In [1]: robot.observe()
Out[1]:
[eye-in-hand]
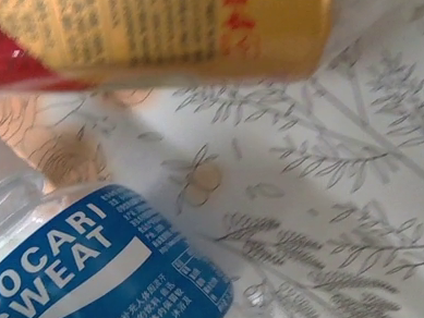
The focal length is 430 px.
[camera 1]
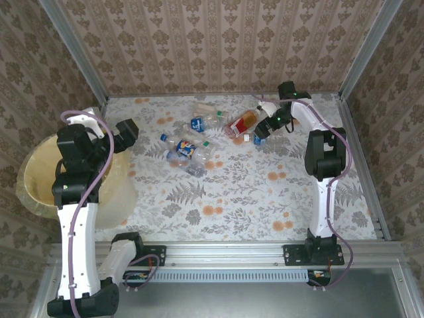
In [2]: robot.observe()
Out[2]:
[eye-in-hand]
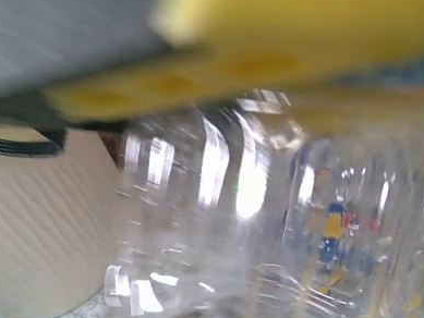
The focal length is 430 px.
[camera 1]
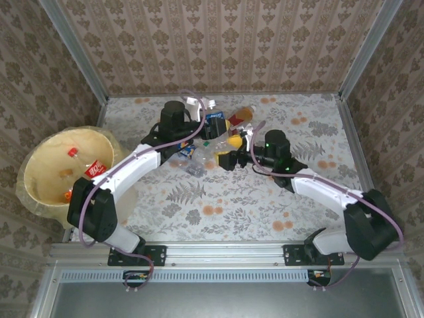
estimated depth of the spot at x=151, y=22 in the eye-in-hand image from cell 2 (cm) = 4.5
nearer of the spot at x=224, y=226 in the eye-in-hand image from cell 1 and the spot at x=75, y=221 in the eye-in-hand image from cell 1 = spot at x=75, y=221 in the eye-in-hand image from cell 1
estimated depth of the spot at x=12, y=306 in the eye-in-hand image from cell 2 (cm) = 44.8
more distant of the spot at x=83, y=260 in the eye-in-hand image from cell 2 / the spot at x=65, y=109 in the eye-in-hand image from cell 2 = spot at x=83, y=260 in the eye-in-hand image from cell 2
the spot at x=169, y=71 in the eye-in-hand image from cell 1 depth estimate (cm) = 10.8
